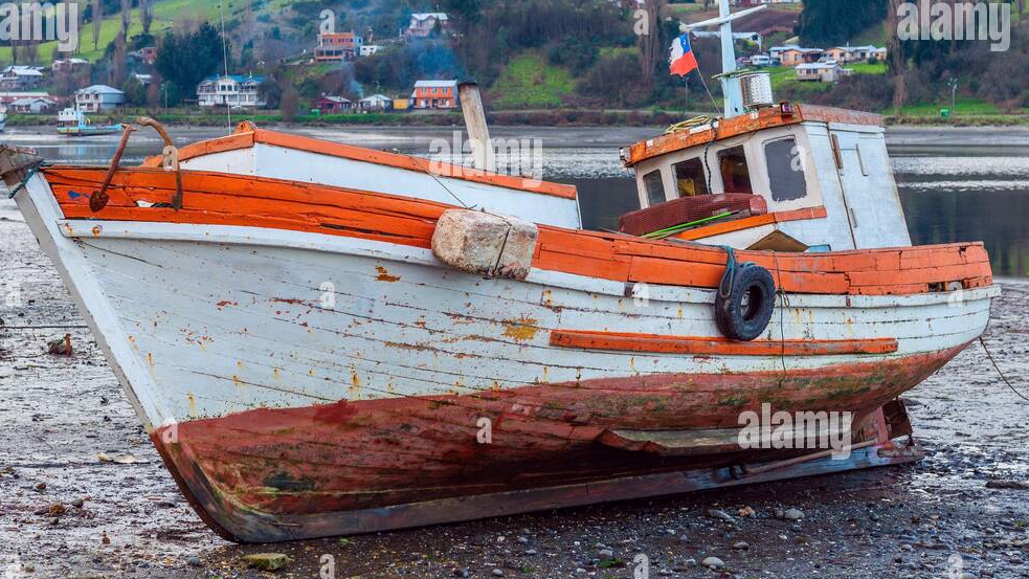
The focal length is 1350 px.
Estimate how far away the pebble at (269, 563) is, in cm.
872.7
